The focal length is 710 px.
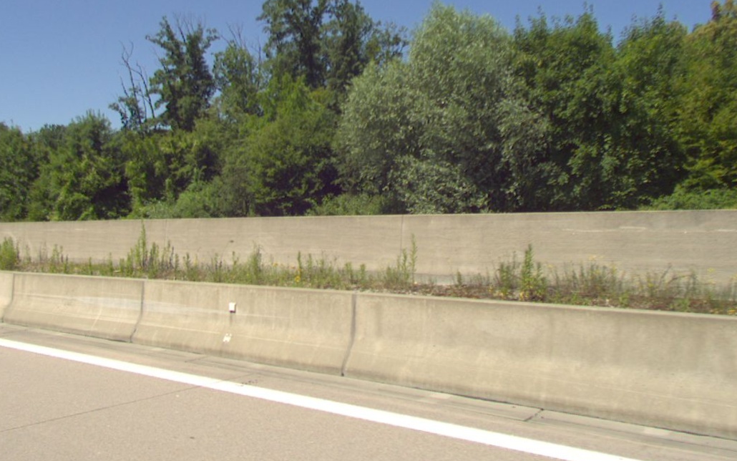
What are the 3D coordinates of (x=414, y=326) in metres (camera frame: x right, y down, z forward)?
(0.43, 0.91, 7.07)

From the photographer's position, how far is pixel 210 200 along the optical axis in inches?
1668

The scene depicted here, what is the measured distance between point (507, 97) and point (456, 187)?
4.13m

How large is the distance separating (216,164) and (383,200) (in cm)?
1583

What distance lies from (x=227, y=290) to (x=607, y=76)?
24.1 m

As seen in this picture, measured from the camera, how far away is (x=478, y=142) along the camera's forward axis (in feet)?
99.9

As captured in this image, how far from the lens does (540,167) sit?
31521 millimetres

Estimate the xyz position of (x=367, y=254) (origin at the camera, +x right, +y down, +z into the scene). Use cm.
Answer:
(-4, 33, 1011)

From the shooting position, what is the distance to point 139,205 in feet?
149

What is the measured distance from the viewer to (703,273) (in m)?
7.80

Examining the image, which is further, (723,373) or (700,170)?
(700,170)

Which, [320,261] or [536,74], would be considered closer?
[320,261]

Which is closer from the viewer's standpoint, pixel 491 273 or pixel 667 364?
pixel 667 364

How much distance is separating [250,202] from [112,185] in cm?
1506

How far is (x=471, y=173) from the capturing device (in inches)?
1227

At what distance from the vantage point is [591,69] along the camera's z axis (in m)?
31.2

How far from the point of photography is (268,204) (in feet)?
128

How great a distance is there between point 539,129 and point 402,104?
6641 millimetres

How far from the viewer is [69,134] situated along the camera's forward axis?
51.5 metres

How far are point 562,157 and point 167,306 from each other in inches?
933

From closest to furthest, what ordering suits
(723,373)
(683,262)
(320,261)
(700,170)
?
(723,373) < (683,262) < (320,261) < (700,170)

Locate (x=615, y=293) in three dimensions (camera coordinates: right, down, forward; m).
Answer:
(2.55, 0.64, 7.93)

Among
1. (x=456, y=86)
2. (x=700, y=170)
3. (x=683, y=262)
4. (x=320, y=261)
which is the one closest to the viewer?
(x=683, y=262)
